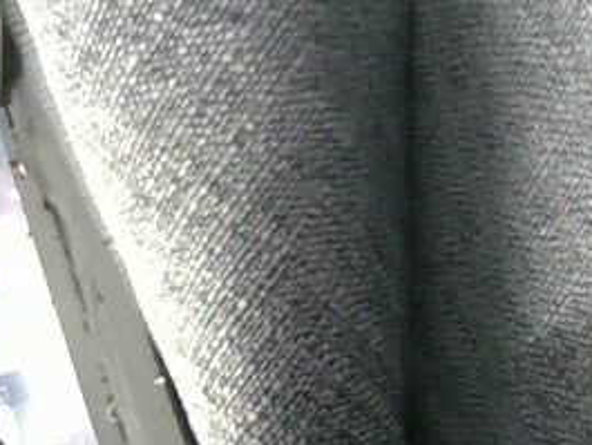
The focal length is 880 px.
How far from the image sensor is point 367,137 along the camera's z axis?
0.11 m

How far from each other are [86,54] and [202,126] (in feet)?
0.06

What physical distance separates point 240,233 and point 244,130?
12 millimetres

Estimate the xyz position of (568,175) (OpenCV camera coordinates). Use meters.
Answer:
(0.031, -0.005, 0.100)

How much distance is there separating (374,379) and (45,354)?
0.39m

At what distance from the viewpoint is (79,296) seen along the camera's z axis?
35.4 centimetres

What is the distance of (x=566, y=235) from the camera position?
3.97 inches

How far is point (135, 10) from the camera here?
0.11 meters

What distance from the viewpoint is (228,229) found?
10.6 centimetres

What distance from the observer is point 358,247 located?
10.8 centimetres

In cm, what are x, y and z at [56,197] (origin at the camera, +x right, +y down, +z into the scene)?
(-9.4, -0.9, 35.5)

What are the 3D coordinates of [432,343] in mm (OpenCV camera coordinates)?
(19, 17, 120)

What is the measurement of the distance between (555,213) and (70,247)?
278 millimetres

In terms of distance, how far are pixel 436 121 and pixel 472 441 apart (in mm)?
43

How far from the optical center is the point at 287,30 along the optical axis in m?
0.10

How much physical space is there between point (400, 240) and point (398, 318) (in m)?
0.01

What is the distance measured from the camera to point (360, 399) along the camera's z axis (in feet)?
0.35

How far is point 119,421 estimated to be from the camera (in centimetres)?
33.4
